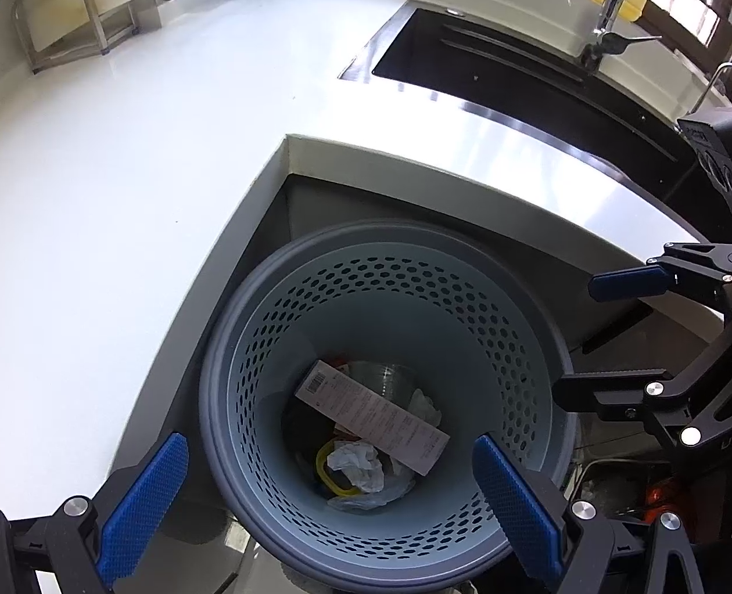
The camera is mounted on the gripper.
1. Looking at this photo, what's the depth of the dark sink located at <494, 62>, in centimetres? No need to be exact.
50 centimetres
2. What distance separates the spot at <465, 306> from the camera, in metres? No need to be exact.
0.32 metres
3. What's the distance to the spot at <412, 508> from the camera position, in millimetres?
309 millimetres
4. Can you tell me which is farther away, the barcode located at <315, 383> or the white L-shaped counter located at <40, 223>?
The barcode
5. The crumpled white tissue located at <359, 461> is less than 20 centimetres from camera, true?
No
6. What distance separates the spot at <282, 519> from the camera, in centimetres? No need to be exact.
19 centimetres
